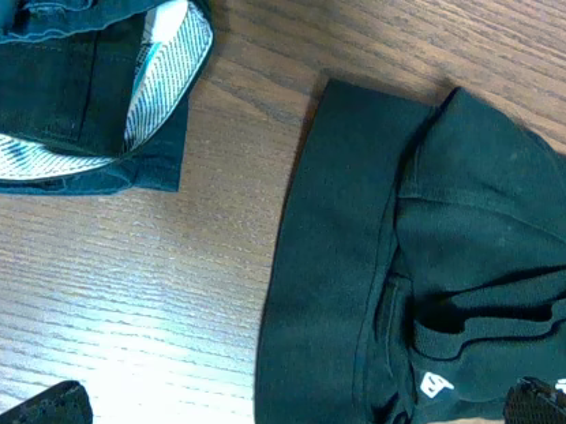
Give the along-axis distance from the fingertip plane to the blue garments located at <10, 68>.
Roughly 104 mm

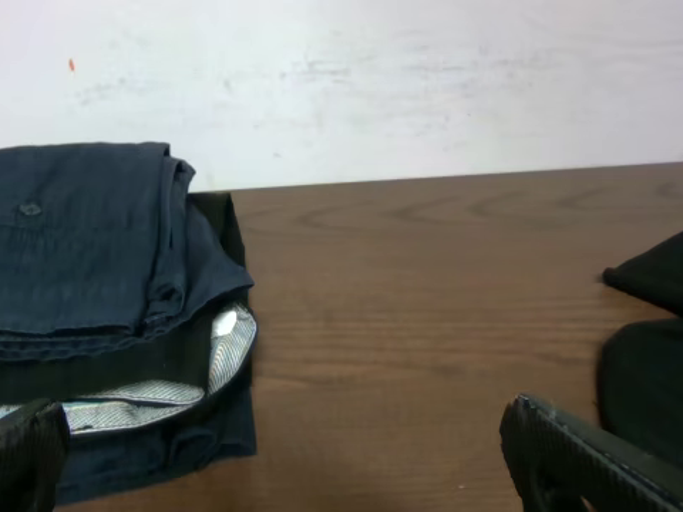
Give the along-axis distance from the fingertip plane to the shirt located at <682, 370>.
Roughly 173 mm

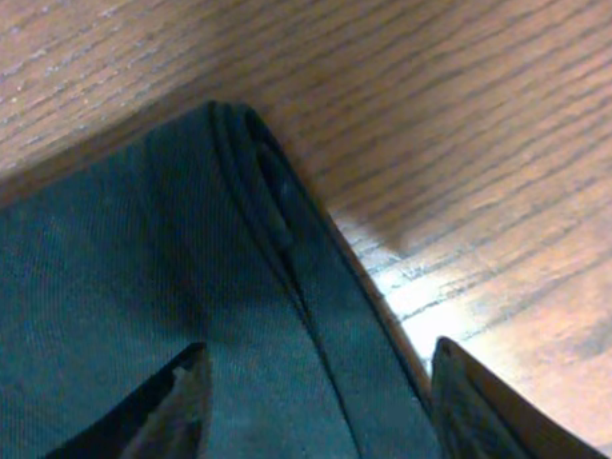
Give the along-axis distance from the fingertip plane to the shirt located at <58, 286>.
Roughly 21 mm

